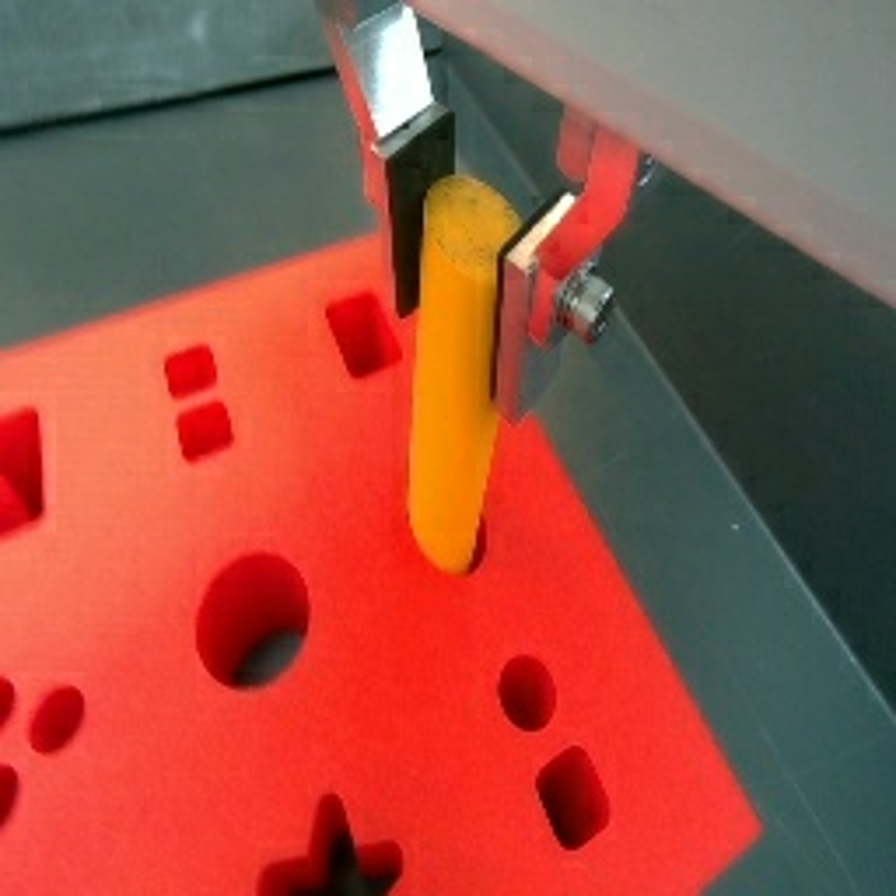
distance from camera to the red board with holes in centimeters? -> 20.6 centimeters.
